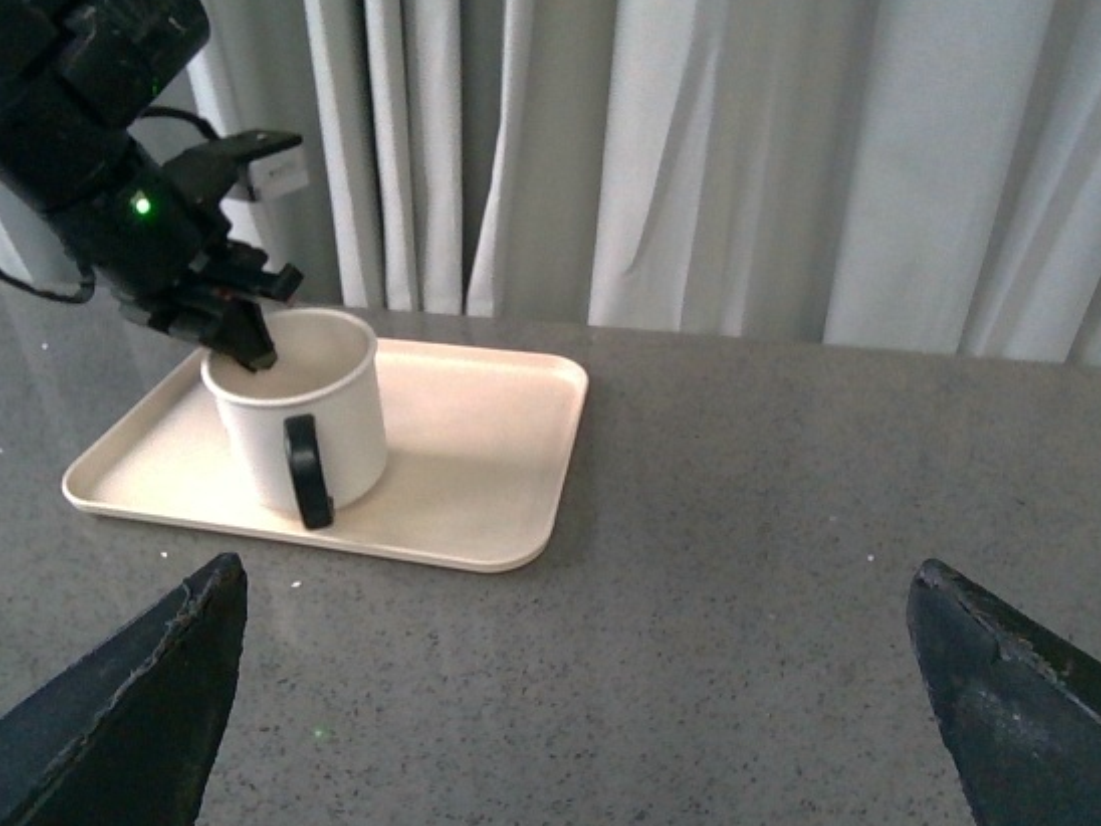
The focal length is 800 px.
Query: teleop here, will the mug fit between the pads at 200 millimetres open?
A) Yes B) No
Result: A
